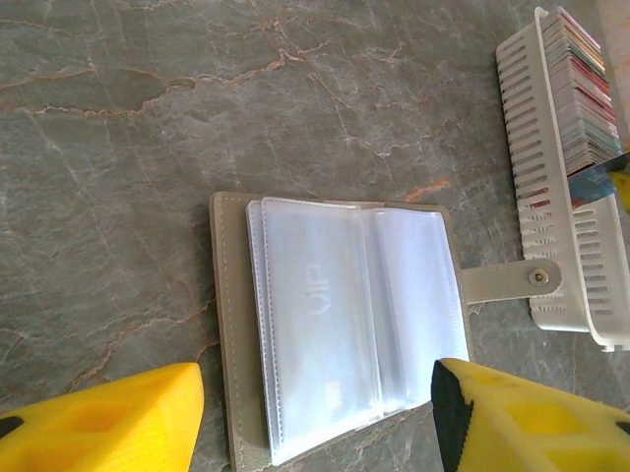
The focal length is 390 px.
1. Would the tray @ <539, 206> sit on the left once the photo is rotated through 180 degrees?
yes
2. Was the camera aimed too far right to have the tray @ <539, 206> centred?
no
